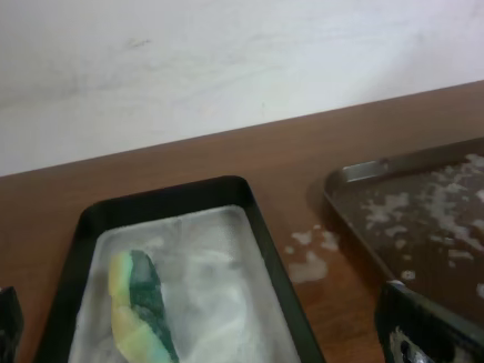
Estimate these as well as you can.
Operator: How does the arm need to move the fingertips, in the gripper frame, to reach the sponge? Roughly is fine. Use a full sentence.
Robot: The three-part move needed to put the fingertips on the sponge is 4 centimetres left, 12 centimetres down and 10 centimetres forward.
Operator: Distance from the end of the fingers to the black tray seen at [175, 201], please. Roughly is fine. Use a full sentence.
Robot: Measured at the fingertips, my distance to the black tray seen at [175, 201] is 33 centimetres.
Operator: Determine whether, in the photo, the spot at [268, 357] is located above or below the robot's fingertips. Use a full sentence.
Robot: In the photo, the spot at [268, 357] is below the robot's fingertips.
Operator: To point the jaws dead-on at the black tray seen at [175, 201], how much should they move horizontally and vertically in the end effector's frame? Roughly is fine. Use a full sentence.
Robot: To center the black tray seen at [175, 201] on the tool axis, the gripper moves 3 centimetres left and 14 centimetres down.
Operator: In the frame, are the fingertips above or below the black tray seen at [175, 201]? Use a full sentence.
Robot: The fingertips appear below the black tray seen at [175, 201] in the frame.
